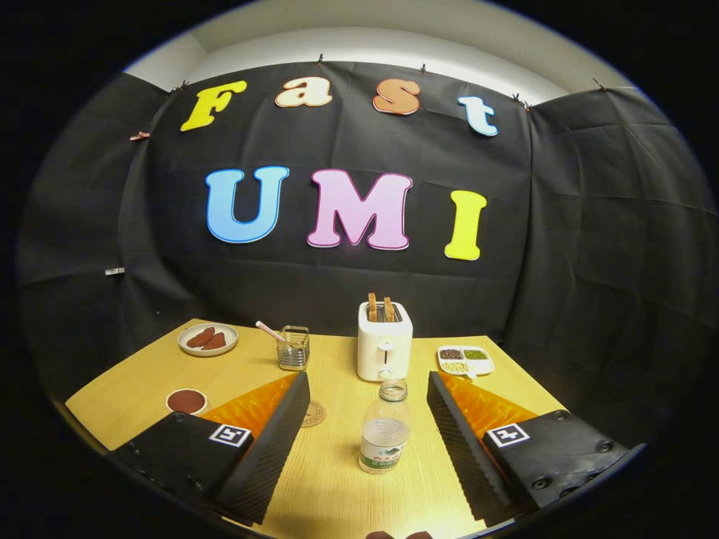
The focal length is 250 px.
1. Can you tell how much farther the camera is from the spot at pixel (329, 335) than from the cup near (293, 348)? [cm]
30.1
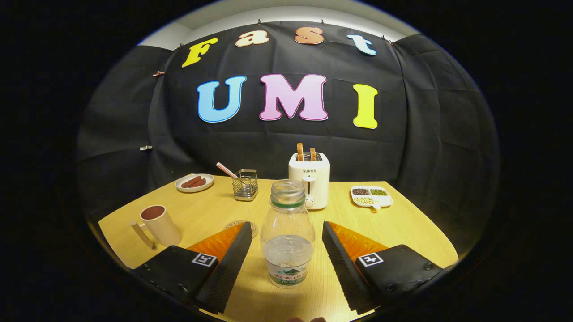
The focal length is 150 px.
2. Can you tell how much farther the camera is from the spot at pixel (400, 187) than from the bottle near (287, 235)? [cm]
61.9
